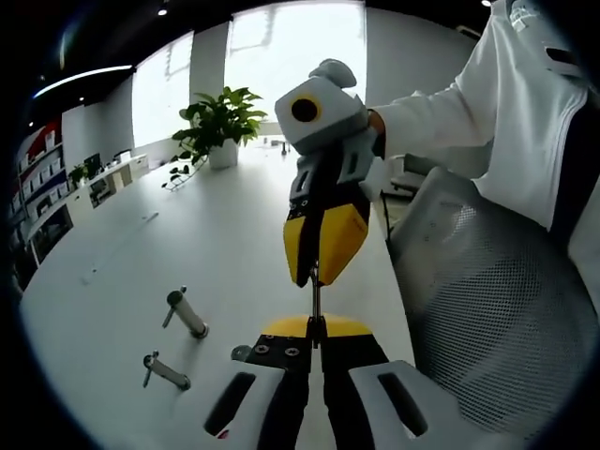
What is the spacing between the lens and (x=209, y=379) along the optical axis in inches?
5.39

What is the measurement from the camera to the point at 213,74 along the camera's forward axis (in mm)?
1775

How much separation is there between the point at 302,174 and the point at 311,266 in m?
0.089

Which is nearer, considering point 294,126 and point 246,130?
point 294,126

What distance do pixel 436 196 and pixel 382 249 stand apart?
0.129m

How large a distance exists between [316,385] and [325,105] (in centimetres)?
25.0

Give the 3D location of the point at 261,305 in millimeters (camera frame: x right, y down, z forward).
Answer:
(-65, 94, 227)

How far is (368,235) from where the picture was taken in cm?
35.8

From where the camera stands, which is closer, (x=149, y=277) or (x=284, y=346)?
(x=284, y=346)

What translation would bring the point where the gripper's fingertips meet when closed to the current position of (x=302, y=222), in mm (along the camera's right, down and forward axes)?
(-11, -63, 19)

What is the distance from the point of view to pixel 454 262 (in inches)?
8.26

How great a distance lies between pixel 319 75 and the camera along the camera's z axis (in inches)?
5.70

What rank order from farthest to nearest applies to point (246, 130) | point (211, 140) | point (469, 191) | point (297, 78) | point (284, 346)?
1. point (297, 78)
2. point (246, 130)
3. point (211, 140)
4. point (469, 191)
5. point (284, 346)

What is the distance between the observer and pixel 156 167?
2539mm

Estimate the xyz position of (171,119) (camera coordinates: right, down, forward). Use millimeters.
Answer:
(-2278, -1755, 2196)

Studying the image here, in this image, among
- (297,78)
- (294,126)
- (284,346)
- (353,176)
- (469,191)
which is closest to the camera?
(284,346)

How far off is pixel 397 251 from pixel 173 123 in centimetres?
348.8

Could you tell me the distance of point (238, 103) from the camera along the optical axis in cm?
66.3

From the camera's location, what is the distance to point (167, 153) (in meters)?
2.454

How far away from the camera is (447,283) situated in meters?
0.205

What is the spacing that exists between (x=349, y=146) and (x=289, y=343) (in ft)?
0.493

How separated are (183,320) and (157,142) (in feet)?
12.170

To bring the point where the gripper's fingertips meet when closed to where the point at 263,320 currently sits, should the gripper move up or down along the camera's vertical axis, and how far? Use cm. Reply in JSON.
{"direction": "down", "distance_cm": 4.8}

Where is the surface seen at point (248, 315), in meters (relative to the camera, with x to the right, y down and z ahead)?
(-0.077, 0.104, 0.213)

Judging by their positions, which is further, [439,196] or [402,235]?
[402,235]

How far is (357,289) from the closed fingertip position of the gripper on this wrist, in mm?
150

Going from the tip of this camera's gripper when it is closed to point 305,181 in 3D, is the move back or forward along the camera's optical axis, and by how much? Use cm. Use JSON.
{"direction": "forward", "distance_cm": 4.8}
